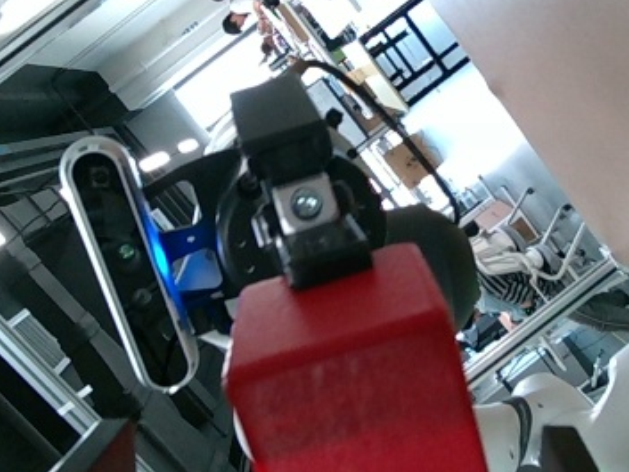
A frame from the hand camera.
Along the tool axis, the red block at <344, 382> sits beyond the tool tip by 3.3cm.
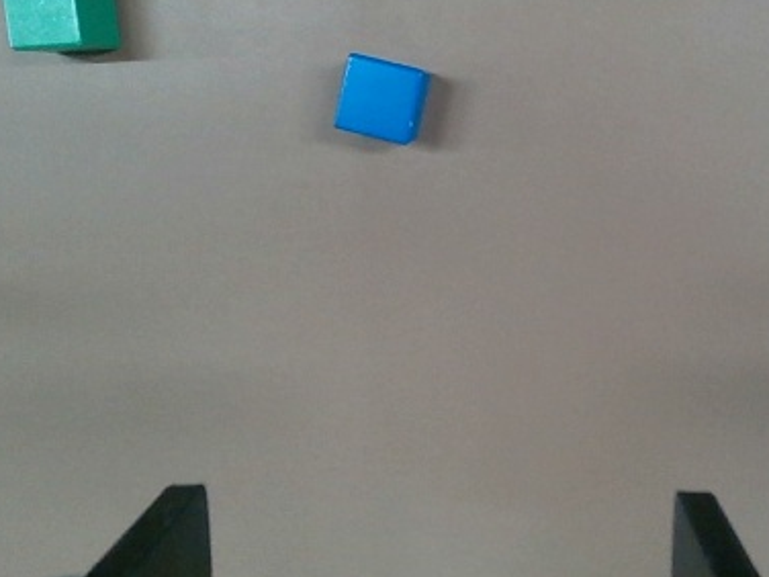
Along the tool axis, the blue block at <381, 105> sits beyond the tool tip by 36.0cm.
